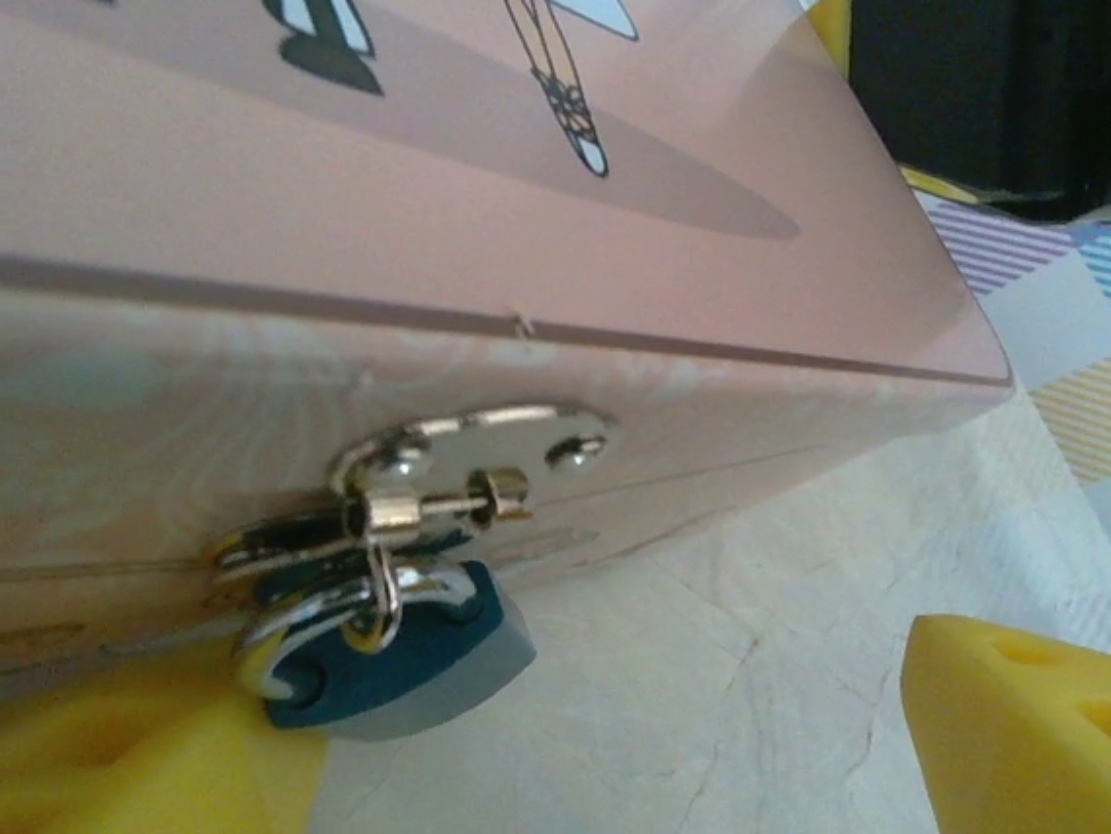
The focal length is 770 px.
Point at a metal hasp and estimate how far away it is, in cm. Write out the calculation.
Position in the image: (371, 624)
Opposite edges: (254, 691), (615, 429)
Span in pixels = √((615 − 254)² + (691 − 429)²) = 446 px
Real span ≈ 4.2 cm
Depth = focal length × real span / span in pixels = 770 × 4.2 / 446 = 7.3 cm
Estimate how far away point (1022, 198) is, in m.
0.169
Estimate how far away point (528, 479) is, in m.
0.076
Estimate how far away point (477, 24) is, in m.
0.075
